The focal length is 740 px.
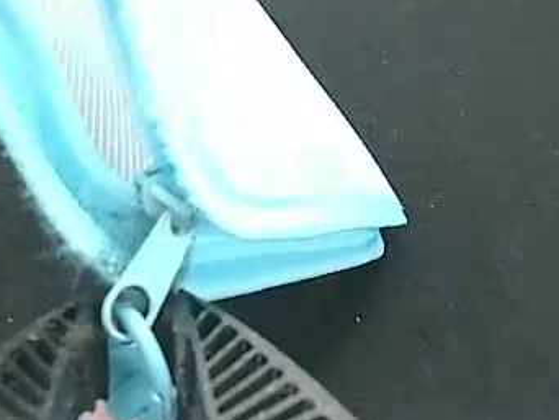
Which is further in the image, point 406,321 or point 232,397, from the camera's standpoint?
point 406,321

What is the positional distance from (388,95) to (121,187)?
0.22m

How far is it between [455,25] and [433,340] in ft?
0.56

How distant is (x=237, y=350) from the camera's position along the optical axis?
0.379 feet

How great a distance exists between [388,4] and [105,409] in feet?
0.94

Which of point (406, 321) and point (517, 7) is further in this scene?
point (517, 7)

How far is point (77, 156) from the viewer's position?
0.450ft

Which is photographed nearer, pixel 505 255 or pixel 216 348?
pixel 216 348

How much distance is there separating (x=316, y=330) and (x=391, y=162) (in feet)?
0.29

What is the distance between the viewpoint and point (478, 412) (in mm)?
275

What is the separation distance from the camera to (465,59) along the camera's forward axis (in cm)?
36.8

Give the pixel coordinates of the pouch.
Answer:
(201, 105)

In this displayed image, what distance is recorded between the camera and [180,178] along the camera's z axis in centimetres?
14.1

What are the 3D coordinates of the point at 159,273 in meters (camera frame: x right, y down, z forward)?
(-0.021, 0.012, 0.132)

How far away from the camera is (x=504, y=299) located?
1.000 feet

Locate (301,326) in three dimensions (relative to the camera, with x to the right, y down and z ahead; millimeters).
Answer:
(8, 41, 267)

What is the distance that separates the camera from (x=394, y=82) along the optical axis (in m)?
0.34

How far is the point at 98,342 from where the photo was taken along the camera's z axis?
12.3 cm
